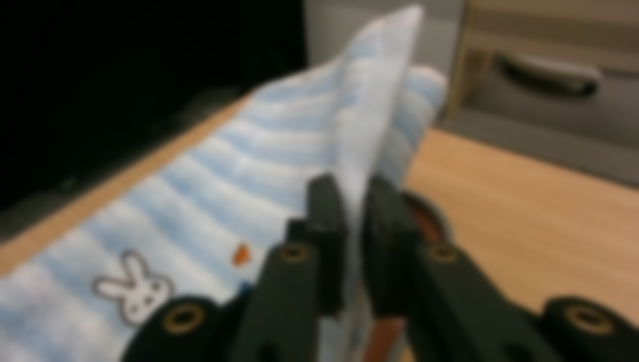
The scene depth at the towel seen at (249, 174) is 154 millimeters.
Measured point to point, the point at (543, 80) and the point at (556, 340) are 1893 millimeters apart.
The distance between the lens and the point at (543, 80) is 1555 millimeters.
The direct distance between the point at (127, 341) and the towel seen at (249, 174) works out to 81 millimeters.
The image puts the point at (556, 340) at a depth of 53 millimeters.
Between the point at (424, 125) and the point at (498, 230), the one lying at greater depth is the point at (498, 230).
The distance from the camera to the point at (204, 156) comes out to 162 millimeters.
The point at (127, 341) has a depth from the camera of 95 millimeters.
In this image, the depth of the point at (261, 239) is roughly 115 millimeters.
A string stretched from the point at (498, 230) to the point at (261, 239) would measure 248 millimeters.
